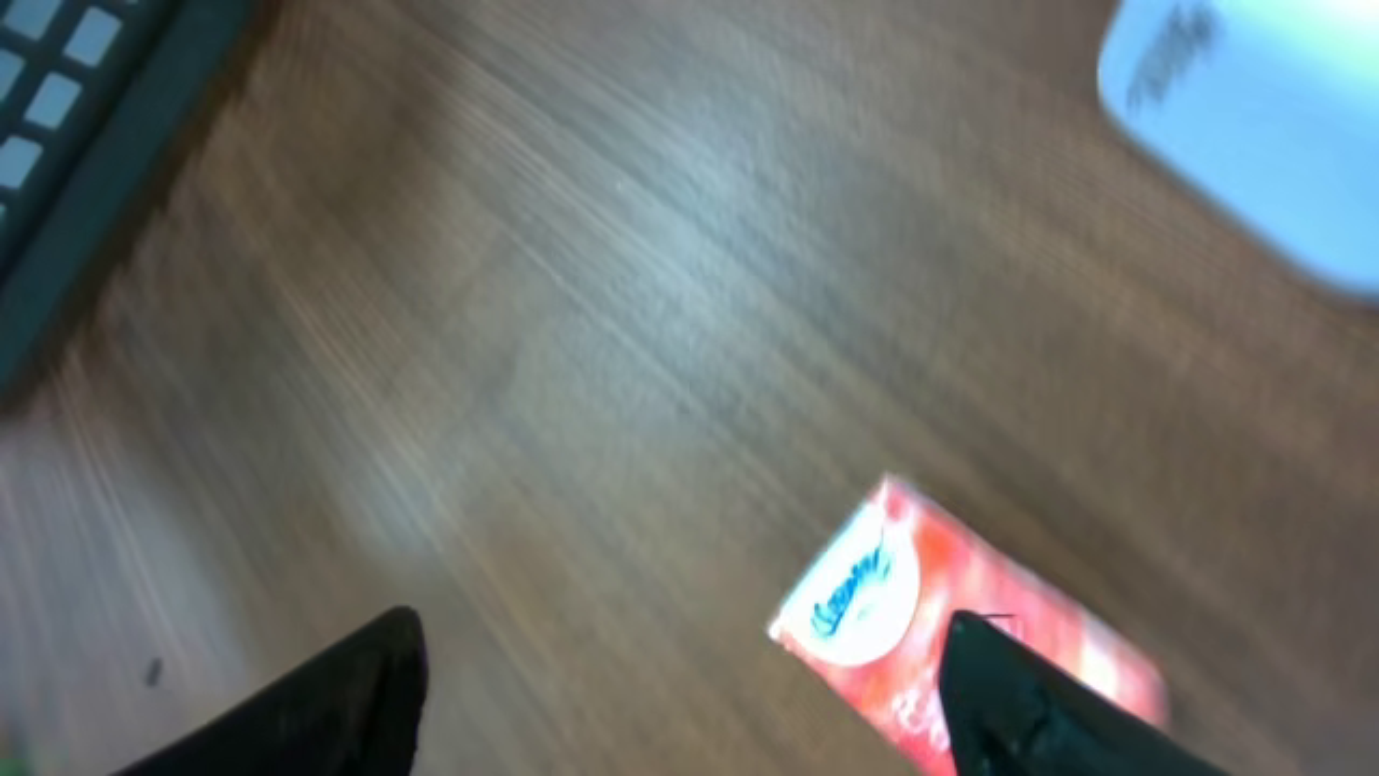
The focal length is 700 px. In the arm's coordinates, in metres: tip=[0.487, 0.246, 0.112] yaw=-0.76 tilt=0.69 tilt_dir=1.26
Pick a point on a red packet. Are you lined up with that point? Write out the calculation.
Red packet: pixel (908, 567)
Where the gripper would land if it went straight down: (809, 582)
Offset right in the image ≈ 0.025 m
Offset up in the image ≈ 0.004 m
Image right, in the arm's axes = (cos(yaw), sin(yaw)) = (cos(-0.76), sin(-0.76)) = (0.725, -0.689)
Image up, in the arm's axes = (-sin(yaw), cos(yaw)) = (0.689, 0.725)
Move = offset right × image right + offset up × image up = 0.025 × (0.725, -0.689) + 0.004 × (0.689, 0.725) = (0.021, -0.014) m
Goal = tip + move = (0.487, 0.246) + (0.021, -0.014) = (0.508, 0.232) m
Distance to move = √(0.021² + (-0.014)²) = 0.025 m
Lined up (within 0.02 m)? 0.025 ≥ 0.02, so no
